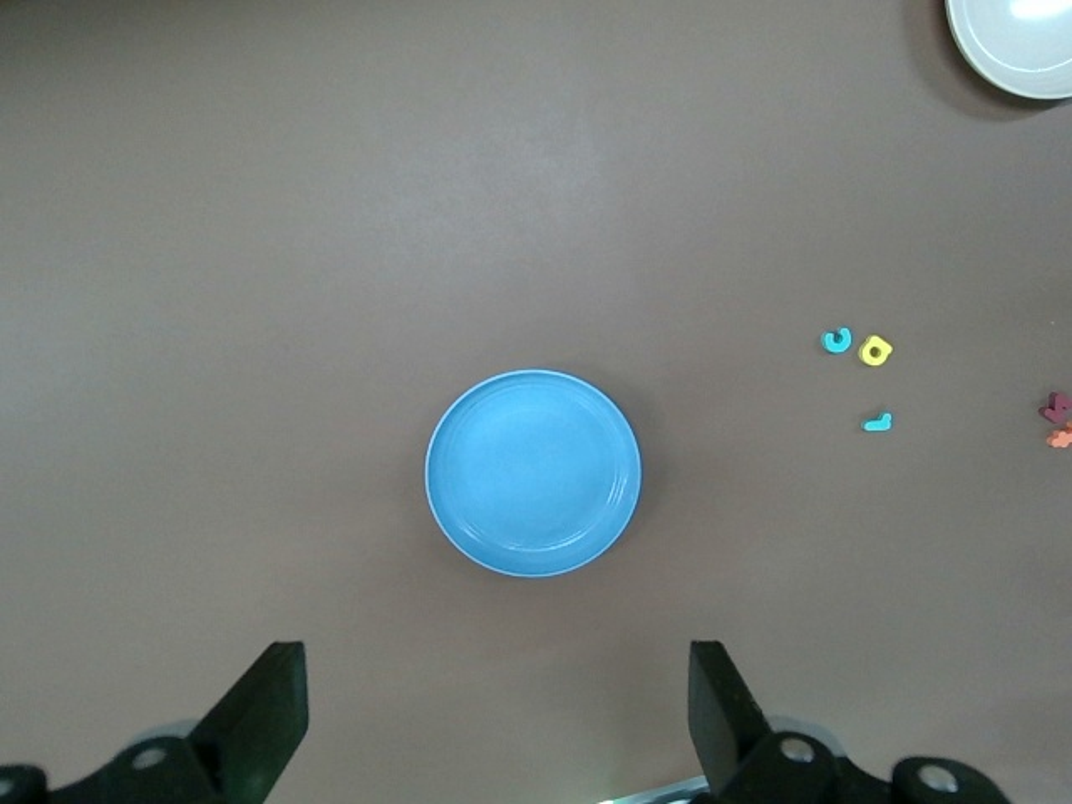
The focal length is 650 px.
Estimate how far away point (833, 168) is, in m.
0.572
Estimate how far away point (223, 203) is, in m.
0.565
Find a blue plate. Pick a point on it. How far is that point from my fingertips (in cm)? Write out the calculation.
Where the fingertips would meet: pixel (500, 654), depth: about 16.4 cm
Blue plate: pixel (533, 456), depth: about 61.2 cm
Ahead = object depth - fingertip depth = 61.2 - 16.4 = 44.8 cm
Right of the fingertips: about 0.3 cm
Down from the fingertips: about -1.8 cm
Straight-line distance = sqrt(ahead^2 + right^2 + down^2) = sqrt(44.8^2 + 0.3^2 + (-1.8)^2) = 44.8 cm
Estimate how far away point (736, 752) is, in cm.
11.5
